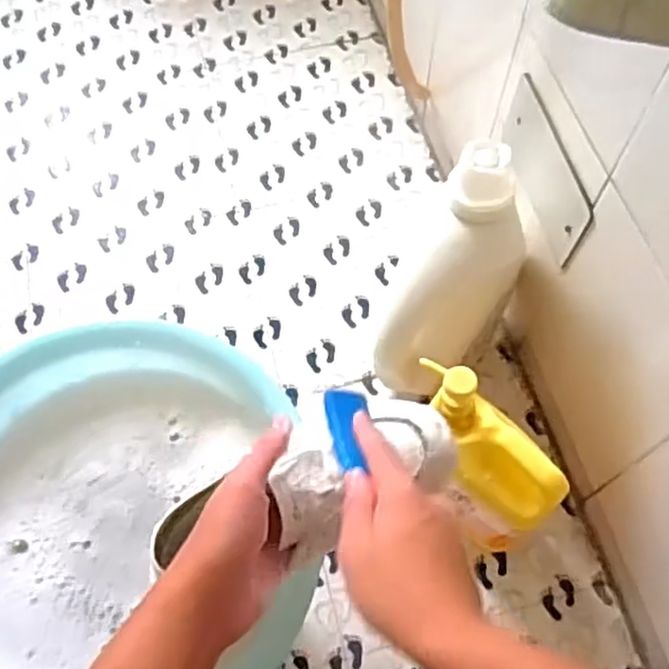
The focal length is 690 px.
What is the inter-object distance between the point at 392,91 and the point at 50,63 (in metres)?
0.563

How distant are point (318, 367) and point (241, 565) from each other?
0.512m

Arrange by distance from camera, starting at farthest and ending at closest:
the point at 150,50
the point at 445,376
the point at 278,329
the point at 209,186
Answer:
the point at 150,50
the point at 209,186
the point at 278,329
the point at 445,376

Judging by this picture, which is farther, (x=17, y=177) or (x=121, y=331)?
(x=17, y=177)

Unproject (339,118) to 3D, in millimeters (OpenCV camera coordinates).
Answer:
(8, -340, 1079)

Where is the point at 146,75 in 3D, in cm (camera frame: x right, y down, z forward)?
(-30.6, -42.1, 112.2)

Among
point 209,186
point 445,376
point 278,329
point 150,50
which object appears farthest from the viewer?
point 150,50

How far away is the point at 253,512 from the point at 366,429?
11.2 cm

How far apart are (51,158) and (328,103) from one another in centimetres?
43.7

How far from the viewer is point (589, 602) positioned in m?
0.766

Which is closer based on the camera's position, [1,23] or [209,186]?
[209,186]

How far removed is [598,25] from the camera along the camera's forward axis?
0.338m

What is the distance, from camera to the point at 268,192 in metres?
1.023

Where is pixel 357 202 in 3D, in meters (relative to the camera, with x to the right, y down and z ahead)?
(0.033, -0.194, 1.006)

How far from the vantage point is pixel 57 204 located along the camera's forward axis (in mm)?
1016

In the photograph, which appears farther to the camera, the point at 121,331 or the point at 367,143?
the point at 367,143

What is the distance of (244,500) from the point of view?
1.317 ft

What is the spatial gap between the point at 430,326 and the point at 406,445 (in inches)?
7.98

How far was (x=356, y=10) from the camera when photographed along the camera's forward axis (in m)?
1.176

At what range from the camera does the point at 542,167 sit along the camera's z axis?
0.685 m

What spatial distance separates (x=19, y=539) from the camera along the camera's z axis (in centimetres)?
58.7

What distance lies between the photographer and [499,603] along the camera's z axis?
0.765 meters

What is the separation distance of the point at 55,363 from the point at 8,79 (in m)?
0.725
